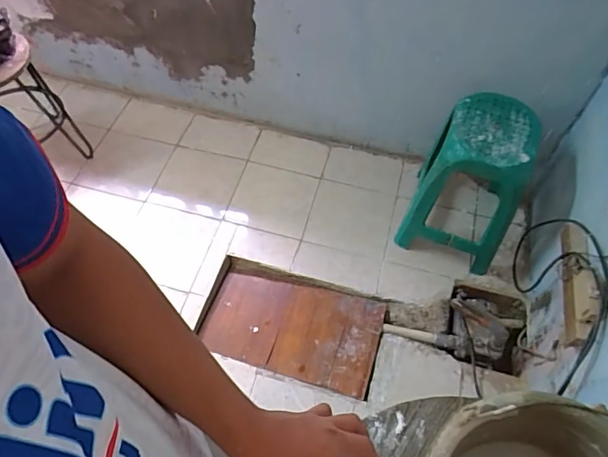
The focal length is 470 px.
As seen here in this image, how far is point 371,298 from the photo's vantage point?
159.7 centimetres

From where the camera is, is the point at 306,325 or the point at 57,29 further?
the point at 57,29

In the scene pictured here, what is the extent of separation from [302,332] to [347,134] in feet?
2.717

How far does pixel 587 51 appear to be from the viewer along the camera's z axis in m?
1.419

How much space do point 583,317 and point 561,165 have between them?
722mm

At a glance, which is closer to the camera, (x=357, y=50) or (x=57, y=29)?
(x=357, y=50)

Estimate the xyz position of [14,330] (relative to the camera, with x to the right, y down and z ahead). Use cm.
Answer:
(-12.8, 4.5, 21.0)

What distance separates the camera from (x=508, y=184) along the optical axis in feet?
4.527

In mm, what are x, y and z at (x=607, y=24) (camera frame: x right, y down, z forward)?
(863, -578, 1344)

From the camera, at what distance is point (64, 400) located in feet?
0.785

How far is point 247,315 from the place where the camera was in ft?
5.204

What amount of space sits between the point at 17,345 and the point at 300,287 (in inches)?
55.92

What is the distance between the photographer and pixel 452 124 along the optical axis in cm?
139.3

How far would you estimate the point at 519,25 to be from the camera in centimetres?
146.3

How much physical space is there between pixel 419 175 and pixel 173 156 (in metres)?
0.989

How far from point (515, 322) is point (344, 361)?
599mm

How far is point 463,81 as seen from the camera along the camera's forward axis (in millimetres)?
1668

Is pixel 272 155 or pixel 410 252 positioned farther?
pixel 272 155

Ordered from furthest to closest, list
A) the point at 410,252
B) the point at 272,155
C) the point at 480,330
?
the point at 272,155 > the point at 410,252 > the point at 480,330

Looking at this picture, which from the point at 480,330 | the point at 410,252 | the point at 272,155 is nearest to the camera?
the point at 480,330

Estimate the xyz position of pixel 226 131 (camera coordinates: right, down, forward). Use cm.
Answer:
(-32.7, -40.6, 198.7)

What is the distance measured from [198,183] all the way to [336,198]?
1.806ft

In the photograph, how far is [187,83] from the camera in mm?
1979
